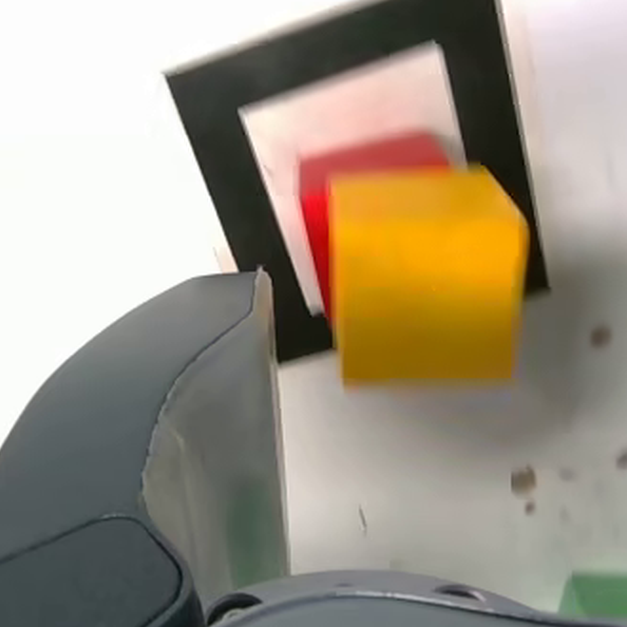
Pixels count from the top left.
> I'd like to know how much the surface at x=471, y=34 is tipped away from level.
0 degrees
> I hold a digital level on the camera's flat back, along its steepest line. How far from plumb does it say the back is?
64 degrees
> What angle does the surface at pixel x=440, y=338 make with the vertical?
86 degrees
